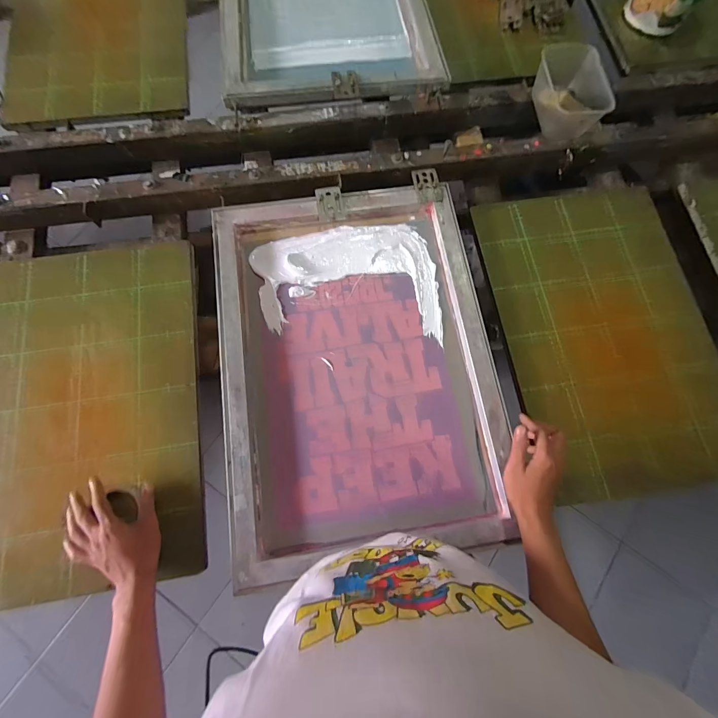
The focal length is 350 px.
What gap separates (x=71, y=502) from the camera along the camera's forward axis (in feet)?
1.757

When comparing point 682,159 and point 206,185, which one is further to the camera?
point 682,159

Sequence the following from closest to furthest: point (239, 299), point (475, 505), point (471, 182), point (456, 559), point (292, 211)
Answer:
point (456, 559), point (475, 505), point (239, 299), point (292, 211), point (471, 182)

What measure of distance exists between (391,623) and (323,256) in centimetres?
59.4

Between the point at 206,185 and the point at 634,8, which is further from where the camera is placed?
the point at 634,8

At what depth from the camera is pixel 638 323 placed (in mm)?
693

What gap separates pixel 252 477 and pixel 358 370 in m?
0.254

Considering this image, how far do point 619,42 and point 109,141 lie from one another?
1228mm

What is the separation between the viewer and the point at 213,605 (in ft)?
4.272

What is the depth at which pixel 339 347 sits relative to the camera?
2.110ft

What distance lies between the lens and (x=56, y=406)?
1.950 feet

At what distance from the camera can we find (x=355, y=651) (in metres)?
0.235

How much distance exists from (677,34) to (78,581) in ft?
5.657

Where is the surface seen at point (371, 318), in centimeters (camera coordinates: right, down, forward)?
(2.5, -7.7, 65.9)

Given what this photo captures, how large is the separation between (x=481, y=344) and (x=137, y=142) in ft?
2.658

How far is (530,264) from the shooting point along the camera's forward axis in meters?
0.699

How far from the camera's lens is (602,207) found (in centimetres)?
73.7

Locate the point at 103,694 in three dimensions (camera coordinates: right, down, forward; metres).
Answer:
(-0.289, 0.380, 0.393)

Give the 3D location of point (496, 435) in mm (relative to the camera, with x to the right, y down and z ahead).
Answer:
(231, 128, 584)

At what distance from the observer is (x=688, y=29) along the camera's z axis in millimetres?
880

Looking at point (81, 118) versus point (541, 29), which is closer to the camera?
point (81, 118)

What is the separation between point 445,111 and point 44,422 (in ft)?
3.226

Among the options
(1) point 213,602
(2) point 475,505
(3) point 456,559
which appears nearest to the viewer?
(3) point 456,559
